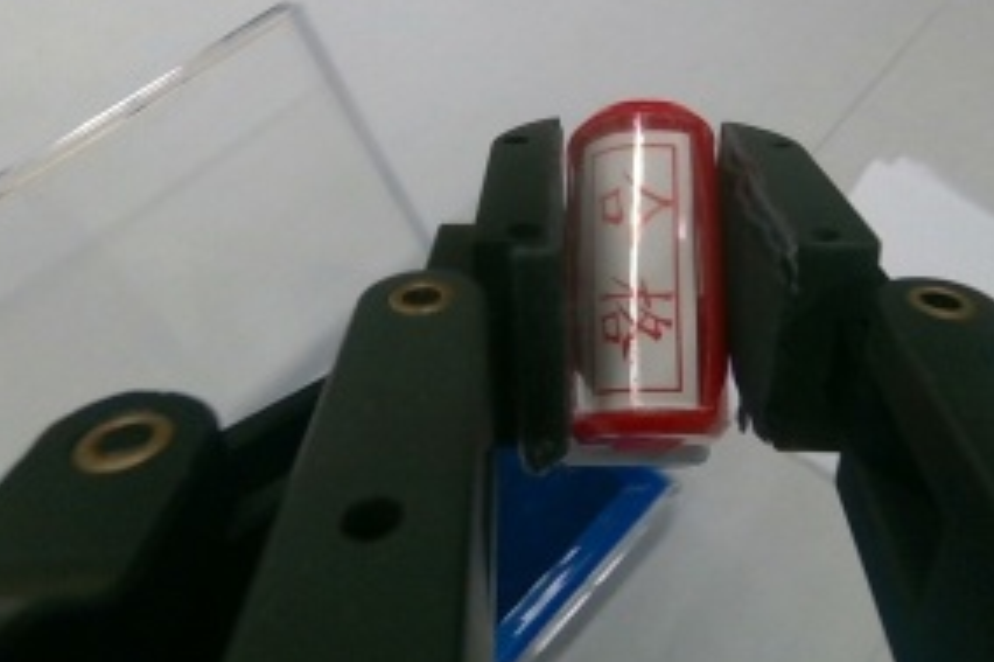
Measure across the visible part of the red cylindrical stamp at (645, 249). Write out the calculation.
Real size ≈ 5.0 cm
Endpoints: (641, 102), (652, 459)
Size in the image = √((652 - 641)² + (459 - 102)²) = 357 px
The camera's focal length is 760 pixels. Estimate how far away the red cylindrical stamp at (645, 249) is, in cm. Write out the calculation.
Depth = focal length · real size / size in the image = 760 · 5.0 / 357 = 10.6 cm
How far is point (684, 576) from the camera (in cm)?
18.7
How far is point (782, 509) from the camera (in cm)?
19.6
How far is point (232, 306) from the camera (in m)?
0.225
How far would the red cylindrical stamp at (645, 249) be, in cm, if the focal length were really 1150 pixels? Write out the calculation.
Depth = focal length · real size / size in the image = 1150 · 5.0 / 357 = 16.1 cm
